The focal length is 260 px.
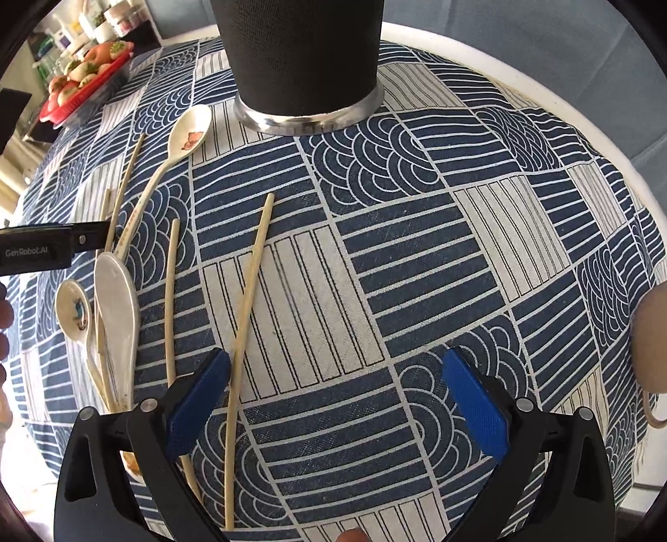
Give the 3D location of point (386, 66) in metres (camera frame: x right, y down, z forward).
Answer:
(0.050, -0.191, 0.183)

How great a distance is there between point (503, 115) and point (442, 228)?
0.16m

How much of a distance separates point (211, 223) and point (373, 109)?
0.14 m

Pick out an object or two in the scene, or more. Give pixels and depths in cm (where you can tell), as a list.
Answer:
- plain white spoon [117, 309]: 10.5 cm
- tall black holder [302, 52]
- beige cup [654, 335]
- patterned tablecloth [376, 259]: 12.7 cm

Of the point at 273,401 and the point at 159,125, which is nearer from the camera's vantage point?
the point at 273,401

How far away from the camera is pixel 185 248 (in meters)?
0.13

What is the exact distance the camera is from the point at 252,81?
12.5 centimetres

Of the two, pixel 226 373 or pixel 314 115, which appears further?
pixel 314 115

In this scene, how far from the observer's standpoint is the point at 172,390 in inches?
2.81

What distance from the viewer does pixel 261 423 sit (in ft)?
0.34

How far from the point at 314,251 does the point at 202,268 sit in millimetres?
61

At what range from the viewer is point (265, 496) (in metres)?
0.09

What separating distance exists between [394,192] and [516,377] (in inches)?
4.88

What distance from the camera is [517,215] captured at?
5.26 inches

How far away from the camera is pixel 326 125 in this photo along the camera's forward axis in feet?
0.49

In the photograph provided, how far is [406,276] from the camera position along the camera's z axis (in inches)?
4.88

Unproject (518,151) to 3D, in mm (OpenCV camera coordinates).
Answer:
(148, -97, 153)

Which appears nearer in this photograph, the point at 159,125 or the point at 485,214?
the point at 485,214
